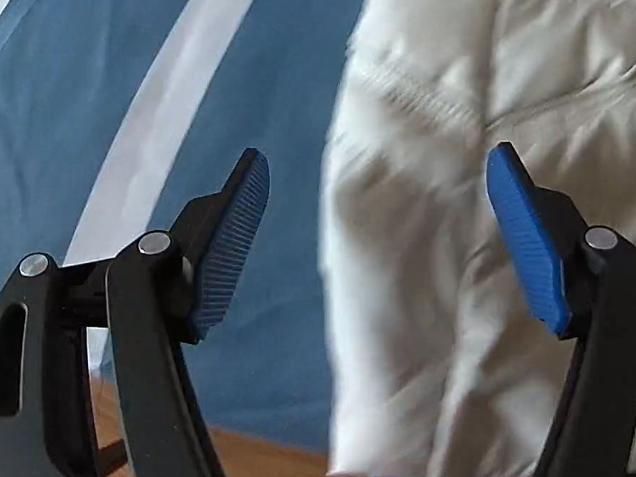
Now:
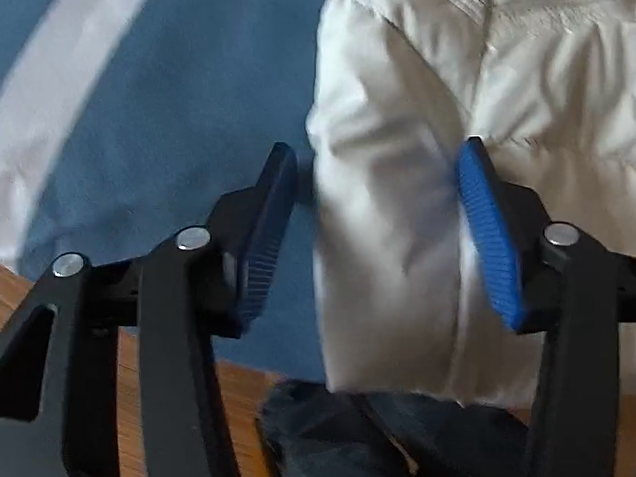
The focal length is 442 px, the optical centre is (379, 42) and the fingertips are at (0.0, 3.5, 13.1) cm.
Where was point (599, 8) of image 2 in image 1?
[611, 97]
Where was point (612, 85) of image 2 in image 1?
[628, 182]
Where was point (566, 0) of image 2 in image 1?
[572, 96]
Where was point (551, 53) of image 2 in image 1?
[556, 158]
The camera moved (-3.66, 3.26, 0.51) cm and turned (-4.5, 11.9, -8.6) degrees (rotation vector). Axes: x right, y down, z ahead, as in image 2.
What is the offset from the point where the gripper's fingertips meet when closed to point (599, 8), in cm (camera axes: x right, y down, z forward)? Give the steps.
Match in image 1: (611, 97)
Lens distortion: large, but it has little effect on this depth
Corrected for the turn = (611, 97) rotated by (4.5, -11.9, 8.6) degrees = (496, 84)
Shift in x = 496 - 599 = -103 px
Pixels from centre = 496 - 379 = 117 px
Depth = (focal length · move right - pixels from centre · move ahead) / shift = (442 · (-3.66) - 117 · 0.51) / (-103) = (-1617.72 - 59.67) / (-103) = -1677.39 / (-103) = 16.3 cm
Right of the camera ≈ 8.9 cm
Down from the camera ≈ -1.4 cm
From the fingertips = (right, down, depth) - fingertips = (8.9, -1.4, 16.3) - (0.0, 3.5, 13.1) = (8.9, -4.9, 3.2) cm
Between the fingers? no
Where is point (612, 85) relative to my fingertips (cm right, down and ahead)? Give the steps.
Match in image 1: (628, 182)
Lens distortion: large, but it has little effect on this depth
Corrected for the turn = (628, 182) rotated by (4.5, -11.9, 8.6) degrees = (496, 160)
Shift in x = 496 - 612 = -116 px
Pixels from centre = 496 - 379 = 117 px
Depth = (focal length · move right - pixels from centre · move ahead) / shift = (442 · (-3.66) - 117 · 0.51) / (-116) = (-1617.72 - 59.67) / (-116) = -1677.39 / (-116) = 14.5 cm
Right of the camera ≈ 8.5 cm
Down from the camera ≈ 1.6 cm
From the fingertips = (right, down, depth) - fingertips = (8.5, 1.6, 14.5) - (0.0, 3.5, 13.1) = (8.5, -1.9, 1.4) cm
Between the fingers? no
